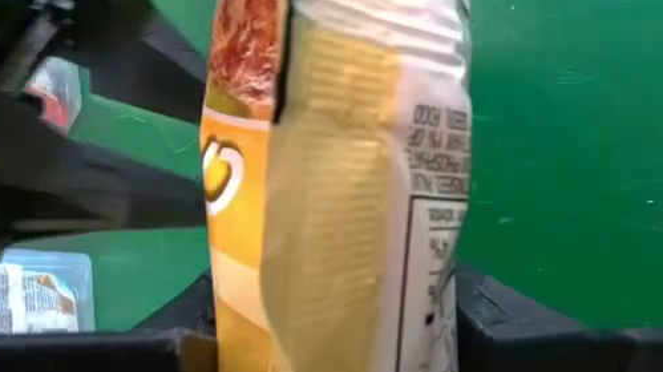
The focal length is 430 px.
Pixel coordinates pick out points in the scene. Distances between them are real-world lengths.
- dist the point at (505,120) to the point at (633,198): 0.04 m
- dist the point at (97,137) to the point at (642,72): 0.37 m
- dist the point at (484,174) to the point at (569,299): 0.04 m
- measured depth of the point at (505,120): 0.13 m
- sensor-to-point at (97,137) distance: 0.35 m
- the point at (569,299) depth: 0.11 m
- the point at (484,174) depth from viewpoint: 0.13 m
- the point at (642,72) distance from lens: 0.11 m
